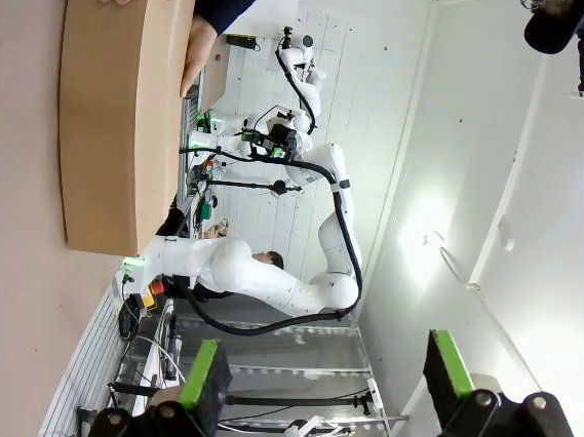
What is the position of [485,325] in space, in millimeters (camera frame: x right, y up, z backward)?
(1205, -663, -2038)

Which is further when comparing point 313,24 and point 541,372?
point 313,24

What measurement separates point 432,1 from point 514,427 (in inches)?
140.98

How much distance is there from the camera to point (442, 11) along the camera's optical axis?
2647mm

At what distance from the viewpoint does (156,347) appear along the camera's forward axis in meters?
1.150

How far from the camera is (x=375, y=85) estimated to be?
3175mm

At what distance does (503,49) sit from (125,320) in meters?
2.466

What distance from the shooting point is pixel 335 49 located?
3.027 metres

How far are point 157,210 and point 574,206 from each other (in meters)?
1.782

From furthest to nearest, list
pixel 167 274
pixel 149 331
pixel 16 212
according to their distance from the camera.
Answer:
pixel 149 331
pixel 167 274
pixel 16 212

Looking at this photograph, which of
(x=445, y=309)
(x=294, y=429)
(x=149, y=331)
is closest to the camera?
(x=149, y=331)

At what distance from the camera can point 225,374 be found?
12.5cm

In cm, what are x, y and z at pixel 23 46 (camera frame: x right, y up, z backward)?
(-25.1, 16.1, -25.6)

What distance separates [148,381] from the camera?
1.081 metres

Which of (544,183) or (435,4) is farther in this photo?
(435,4)

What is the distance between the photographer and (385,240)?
3832 millimetres

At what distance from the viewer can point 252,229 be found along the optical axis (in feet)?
12.455

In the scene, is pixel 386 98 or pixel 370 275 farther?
pixel 370 275

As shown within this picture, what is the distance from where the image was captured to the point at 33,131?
0.310 m

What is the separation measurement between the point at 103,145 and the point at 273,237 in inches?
137.03

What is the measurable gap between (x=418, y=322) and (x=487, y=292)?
984 mm

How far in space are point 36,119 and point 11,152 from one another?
51 mm

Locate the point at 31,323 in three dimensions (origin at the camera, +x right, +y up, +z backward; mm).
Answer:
(-287, -113, -327)
